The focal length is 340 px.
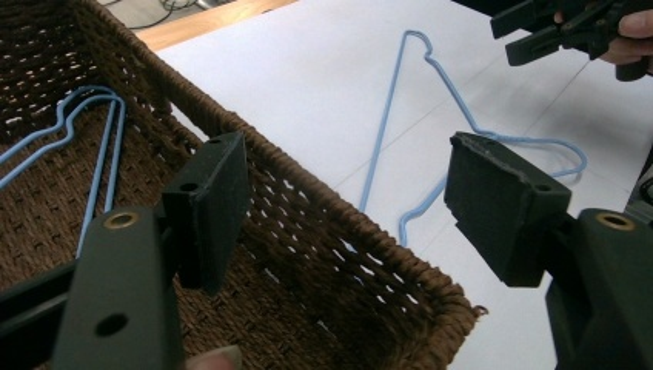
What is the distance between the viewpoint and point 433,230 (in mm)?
278

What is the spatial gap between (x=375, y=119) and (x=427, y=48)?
0.598ft

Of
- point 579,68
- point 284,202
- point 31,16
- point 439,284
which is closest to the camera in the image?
point 439,284

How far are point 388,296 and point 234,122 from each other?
11.5 centimetres

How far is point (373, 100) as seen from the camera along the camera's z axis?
0.38 m

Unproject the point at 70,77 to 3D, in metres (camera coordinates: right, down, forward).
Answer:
(-0.244, -0.102, 0.316)

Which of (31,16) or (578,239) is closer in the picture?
(578,239)

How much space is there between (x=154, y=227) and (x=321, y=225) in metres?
0.09

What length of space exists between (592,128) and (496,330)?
29.0 cm

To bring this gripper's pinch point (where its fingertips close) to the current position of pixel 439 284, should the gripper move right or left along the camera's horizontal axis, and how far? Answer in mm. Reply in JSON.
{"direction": "right", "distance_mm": 36}

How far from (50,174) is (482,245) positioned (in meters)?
0.33

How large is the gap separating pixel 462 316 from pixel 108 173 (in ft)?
0.96

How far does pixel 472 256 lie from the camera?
0.868 feet

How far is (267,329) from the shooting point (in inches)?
8.48

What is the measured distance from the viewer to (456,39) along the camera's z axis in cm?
48.9

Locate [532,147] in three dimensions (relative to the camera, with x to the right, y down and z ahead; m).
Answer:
(0.218, -0.040, 0.353)

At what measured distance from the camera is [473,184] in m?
0.10

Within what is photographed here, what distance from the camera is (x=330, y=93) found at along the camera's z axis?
1.263 ft

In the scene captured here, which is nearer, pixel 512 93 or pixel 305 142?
pixel 305 142

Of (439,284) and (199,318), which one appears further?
(199,318)

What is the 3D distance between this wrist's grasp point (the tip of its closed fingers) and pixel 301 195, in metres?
0.06

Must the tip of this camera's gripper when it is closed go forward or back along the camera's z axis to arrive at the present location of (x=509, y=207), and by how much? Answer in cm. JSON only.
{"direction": "back", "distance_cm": 2.4}

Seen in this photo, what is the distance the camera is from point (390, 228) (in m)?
0.28

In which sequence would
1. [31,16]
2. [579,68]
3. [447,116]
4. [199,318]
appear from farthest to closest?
[579,68], [447,116], [31,16], [199,318]

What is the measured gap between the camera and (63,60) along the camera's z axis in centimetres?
30.4

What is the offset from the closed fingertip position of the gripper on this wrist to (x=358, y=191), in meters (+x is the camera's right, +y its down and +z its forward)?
(0.023, 0.011, 0.190)

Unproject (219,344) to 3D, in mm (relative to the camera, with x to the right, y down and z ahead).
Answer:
(-67, 99, 207)
